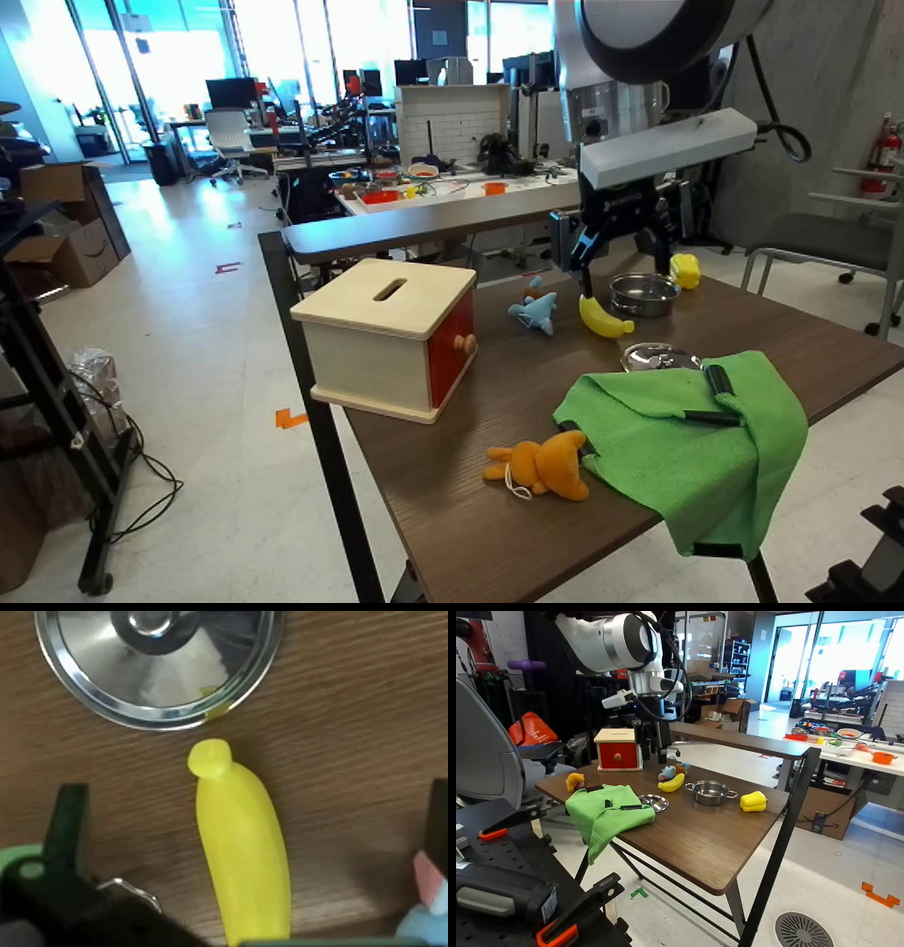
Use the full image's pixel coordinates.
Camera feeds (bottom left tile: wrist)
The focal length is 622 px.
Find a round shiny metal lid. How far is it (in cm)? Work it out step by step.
Location: (157, 642)
Opposite edges: (35, 617), (273, 655)
Size in the image = sqrt((273 - 35)^2 + (655 - 617)^2) = 241 px
Actual size ≈ 9.5 cm
Depth = focal length * actual size / size in the image = 622 * 9.5 / 241 = 24.5 cm
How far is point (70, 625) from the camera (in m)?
0.25
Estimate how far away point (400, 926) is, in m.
0.25
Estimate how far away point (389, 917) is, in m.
0.26
